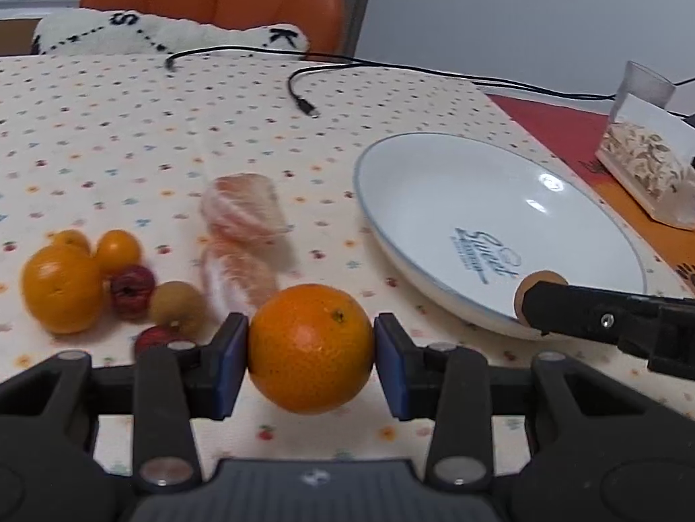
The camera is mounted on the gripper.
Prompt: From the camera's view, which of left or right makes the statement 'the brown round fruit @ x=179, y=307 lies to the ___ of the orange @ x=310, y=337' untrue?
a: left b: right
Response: b

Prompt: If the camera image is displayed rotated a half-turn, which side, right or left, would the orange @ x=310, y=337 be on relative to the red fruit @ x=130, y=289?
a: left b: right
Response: a

